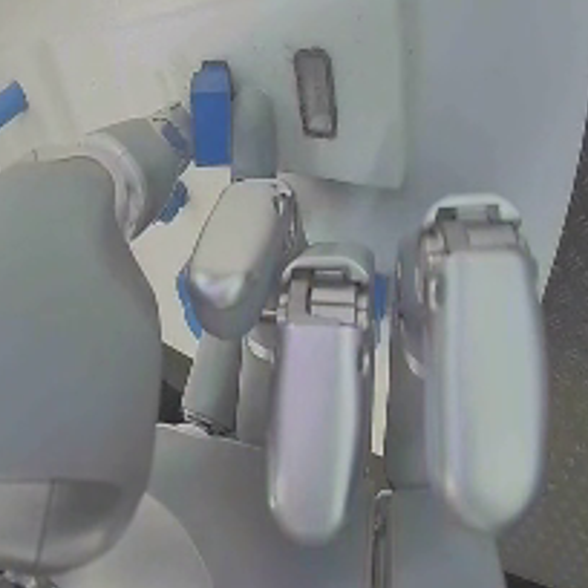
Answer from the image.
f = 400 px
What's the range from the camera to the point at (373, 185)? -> It's about 13.2 centimeters away.
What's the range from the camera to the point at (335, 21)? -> It's about 9.6 centimeters away.
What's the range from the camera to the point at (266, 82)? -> It's about 11.7 centimeters away.
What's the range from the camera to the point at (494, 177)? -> It's about 11.1 centimeters away.
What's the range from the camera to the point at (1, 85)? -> It's about 17.8 centimeters away.
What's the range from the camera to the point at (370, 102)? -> It's about 10.7 centimeters away.
